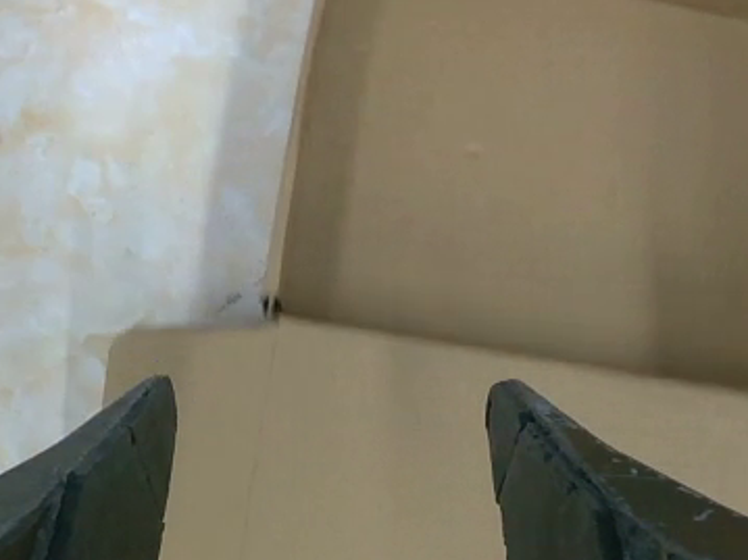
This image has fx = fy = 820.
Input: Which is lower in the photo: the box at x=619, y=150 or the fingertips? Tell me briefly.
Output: In the photo, the fingertips appear lower than the box at x=619, y=150.
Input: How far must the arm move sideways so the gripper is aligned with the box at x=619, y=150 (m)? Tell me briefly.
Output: 0.129 m right to line up with the box at x=619, y=150.
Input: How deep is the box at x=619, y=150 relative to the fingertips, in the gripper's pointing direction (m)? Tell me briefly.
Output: Around 0.215 m forward.
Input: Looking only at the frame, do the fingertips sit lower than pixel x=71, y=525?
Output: No.
